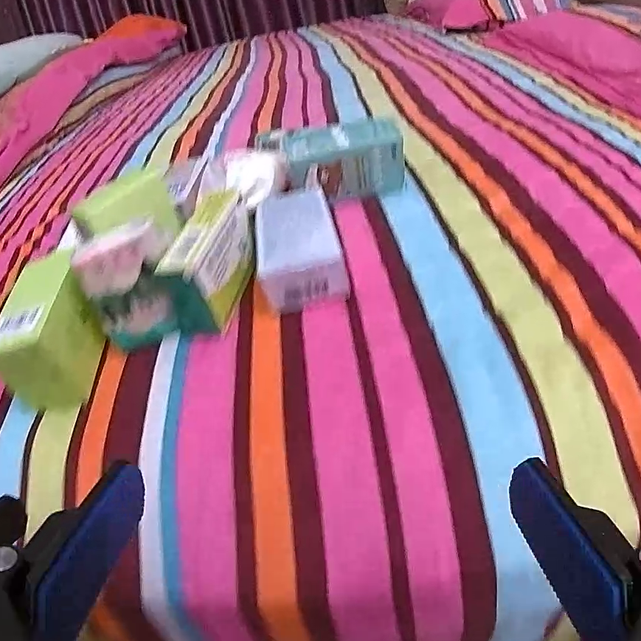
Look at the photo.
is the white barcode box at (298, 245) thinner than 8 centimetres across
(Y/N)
Y
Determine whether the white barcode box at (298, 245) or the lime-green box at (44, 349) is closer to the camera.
The lime-green box
